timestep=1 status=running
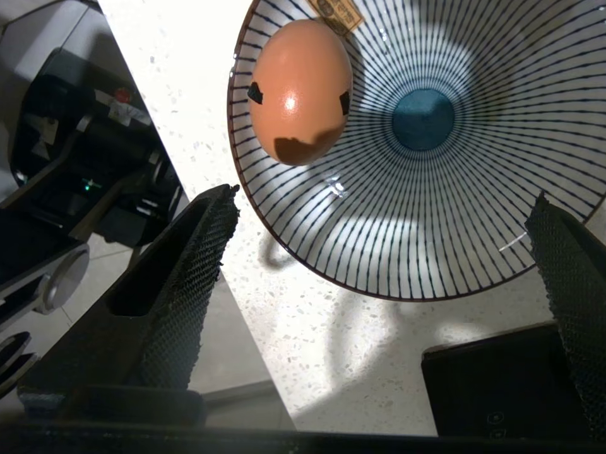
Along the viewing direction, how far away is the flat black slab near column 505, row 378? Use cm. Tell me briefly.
It's about 25.4 cm away.
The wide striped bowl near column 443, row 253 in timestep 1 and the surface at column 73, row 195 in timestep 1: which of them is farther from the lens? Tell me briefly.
The surface at column 73, row 195 in timestep 1 lies farther out.
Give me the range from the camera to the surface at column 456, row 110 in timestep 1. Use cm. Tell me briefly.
It's about 19.3 cm away.
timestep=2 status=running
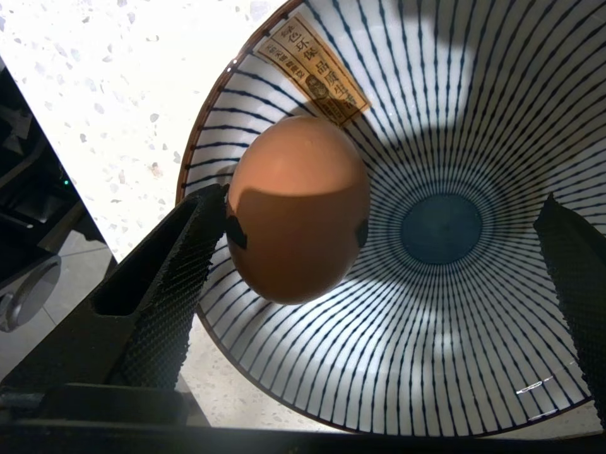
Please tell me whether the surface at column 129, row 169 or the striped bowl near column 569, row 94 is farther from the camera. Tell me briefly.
The surface at column 129, row 169 is further away.
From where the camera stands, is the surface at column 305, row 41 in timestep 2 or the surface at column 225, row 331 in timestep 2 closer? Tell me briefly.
The surface at column 305, row 41 in timestep 2 is closest.
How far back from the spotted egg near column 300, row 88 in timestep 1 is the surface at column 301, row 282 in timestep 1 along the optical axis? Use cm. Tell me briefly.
Something like 9.8 cm.
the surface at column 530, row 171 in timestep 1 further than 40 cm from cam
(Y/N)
N
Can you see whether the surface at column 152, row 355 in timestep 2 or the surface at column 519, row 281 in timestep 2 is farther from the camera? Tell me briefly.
The surface at column 519, row 281 in timestep 2 is farther.
